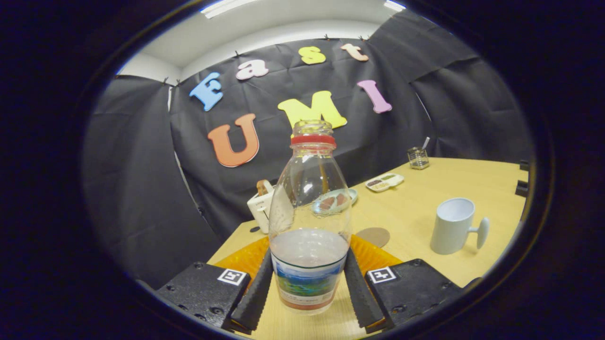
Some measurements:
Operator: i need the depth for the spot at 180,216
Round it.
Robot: about 0.60 m
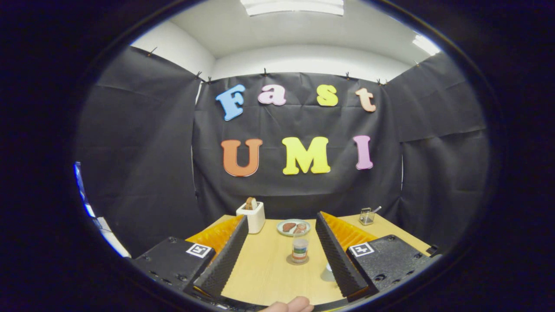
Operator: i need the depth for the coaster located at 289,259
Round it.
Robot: about 0.45 m
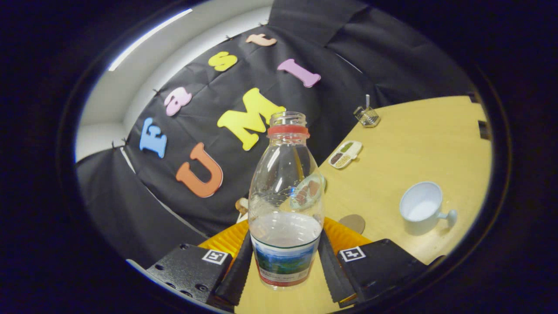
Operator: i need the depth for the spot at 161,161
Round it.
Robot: about 0.73 m
